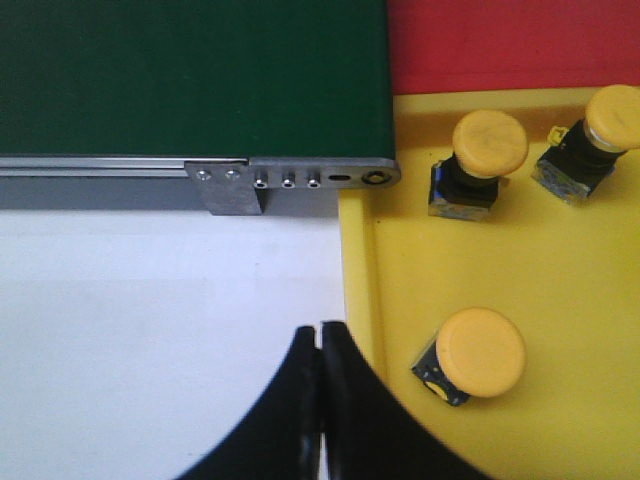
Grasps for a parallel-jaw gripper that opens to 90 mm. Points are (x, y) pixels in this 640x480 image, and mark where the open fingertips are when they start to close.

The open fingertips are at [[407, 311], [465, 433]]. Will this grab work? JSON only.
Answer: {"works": true}

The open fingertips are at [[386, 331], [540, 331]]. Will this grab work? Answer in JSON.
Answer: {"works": true}

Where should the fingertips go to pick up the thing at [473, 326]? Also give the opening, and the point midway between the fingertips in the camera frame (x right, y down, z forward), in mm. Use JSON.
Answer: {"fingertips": [[436, 300], [496, 419]], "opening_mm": 60, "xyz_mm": [72, 63, 242]}

